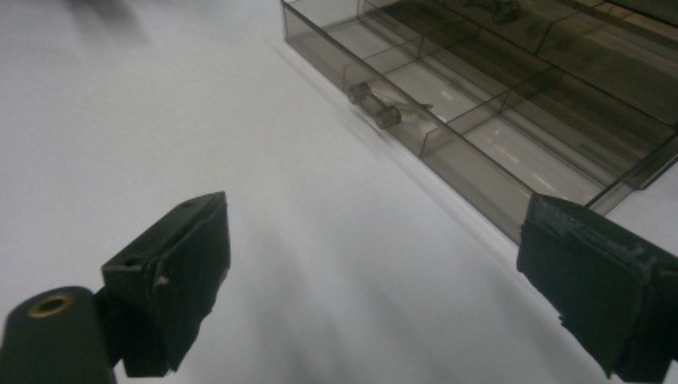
The direct distance between pixel x=91, y=127 and the small shiny knob at pixel x=376, y=104 works out to 161 mm.
The camera sees the small shiny knob at pixel x=376, y=104 at a depth of 191 mm.
Of the two, pixel x=467, y=146 and pixel x=139, y=36, the farther is pixel x=139, y=36.
The 3D distance between pixel x=274, y=351 and pixel x=139, y=36 comes to 253 mm.
